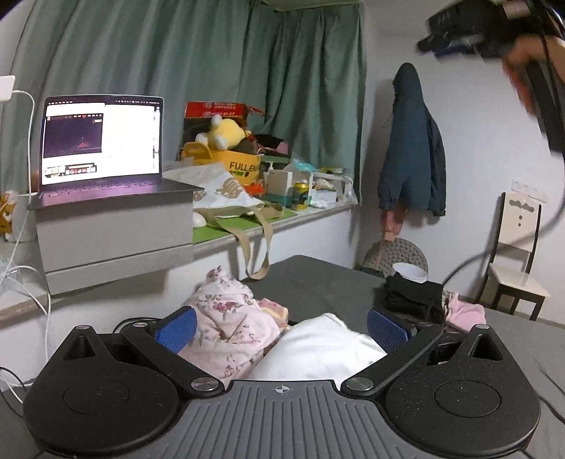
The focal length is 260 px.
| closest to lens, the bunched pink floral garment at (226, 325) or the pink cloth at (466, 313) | The bunched pink floral garment |
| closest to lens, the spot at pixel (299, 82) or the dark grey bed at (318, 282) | The dark grey bed at (318, 282) |
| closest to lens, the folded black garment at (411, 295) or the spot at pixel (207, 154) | The folded black garment at (411, 295) |
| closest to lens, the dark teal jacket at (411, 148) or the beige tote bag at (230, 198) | The beige tote bag |
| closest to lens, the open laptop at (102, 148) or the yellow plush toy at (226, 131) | The open laptop |
